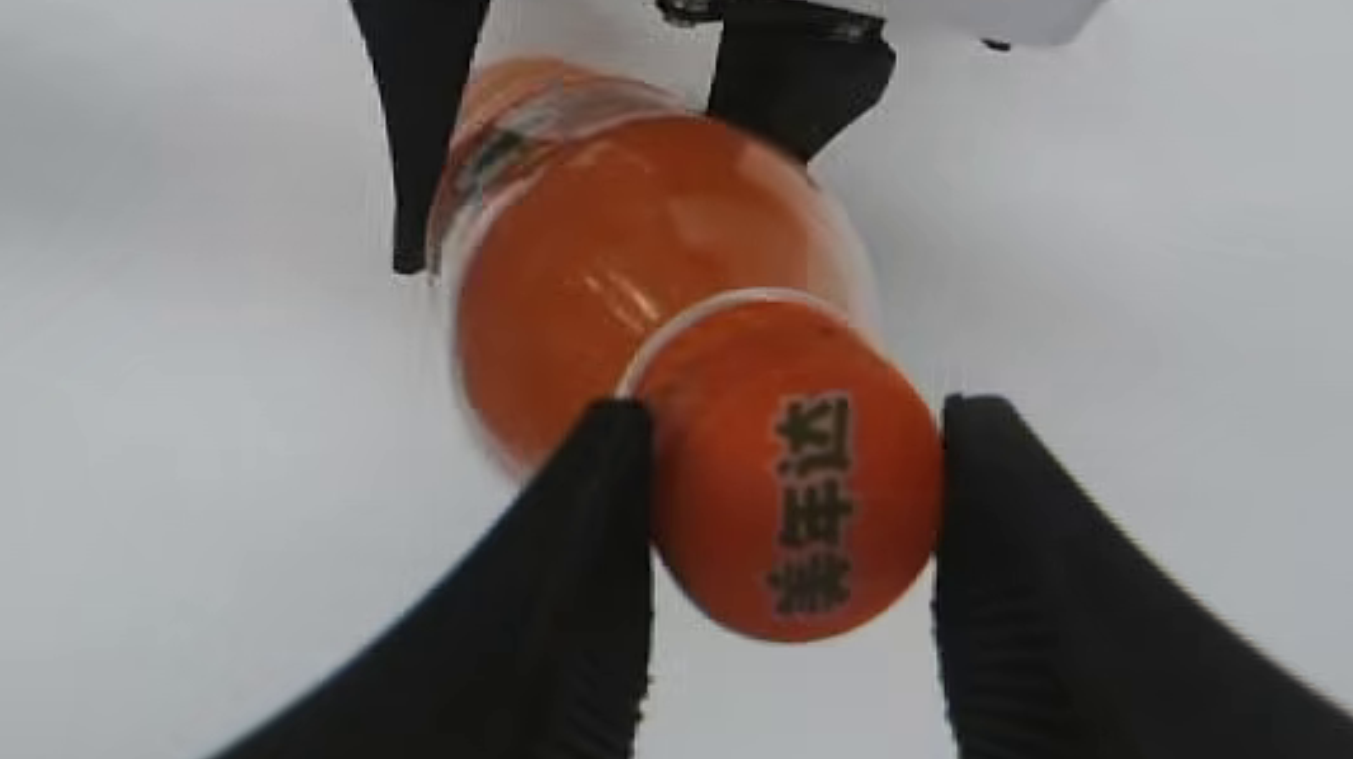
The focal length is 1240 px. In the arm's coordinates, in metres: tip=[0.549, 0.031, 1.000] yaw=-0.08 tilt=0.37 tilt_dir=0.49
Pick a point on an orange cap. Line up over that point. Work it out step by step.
Orange cap: pixel (795, 491)
Going straight down, the gripper lands at: (801, 501)
Error right in the image ≈ -0.004 m
Error up in the image ≈ 0.006 m
Image right, in the arm's axes = (cos(yaw), sin(yaw)) = (cos(-0.08), sin(-0.08)) = (0.997, -0.080)
Image up, in the arm's axes = (-sin(yaw), cos(yaw)) = (0.080, 0.997)
Move = error right × image right + error up × image up = -0.004 × (0.997, -0.080) + 0.006 × (0.080, 0.997) = (-0.004, 0.006) m
Goal = tip + move = (0.549, 0.031) + (-0.004, 0.006) = (0.545, 0.037) m
Length of the move = √((-0.004)² + 0.006²) = 0.007 m
Already lined up (within 0.02 m)? 0.007 < 0.02, so yes
